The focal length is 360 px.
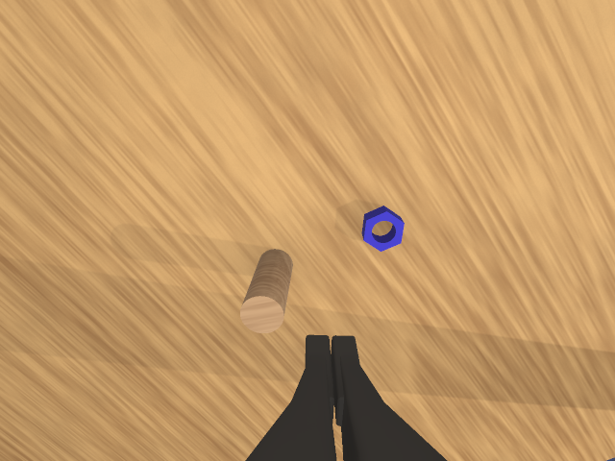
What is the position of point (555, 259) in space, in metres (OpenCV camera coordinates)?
(0.180, 0.021, 0.262)

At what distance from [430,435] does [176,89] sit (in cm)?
35.4

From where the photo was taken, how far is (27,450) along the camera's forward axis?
1.182 feet

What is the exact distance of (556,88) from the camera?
222 millimetres

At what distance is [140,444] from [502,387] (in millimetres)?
338

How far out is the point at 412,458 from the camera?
0.071 m

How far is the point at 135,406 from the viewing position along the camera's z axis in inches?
13.08

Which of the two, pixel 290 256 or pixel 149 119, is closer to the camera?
pixel 149 119

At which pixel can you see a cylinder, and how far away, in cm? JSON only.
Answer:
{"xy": [267, 292], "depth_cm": 21.1}

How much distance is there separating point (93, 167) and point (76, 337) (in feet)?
0.503

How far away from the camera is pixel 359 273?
273 millimetres

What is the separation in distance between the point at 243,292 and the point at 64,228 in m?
0.142

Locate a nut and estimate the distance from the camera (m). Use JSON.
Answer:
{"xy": [387, 237], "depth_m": 0.254}

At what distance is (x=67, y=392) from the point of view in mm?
329

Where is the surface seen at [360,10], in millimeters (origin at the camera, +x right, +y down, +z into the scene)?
(31, -129, 211)

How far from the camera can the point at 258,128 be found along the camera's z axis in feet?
0.779

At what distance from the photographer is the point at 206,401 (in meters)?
0.326
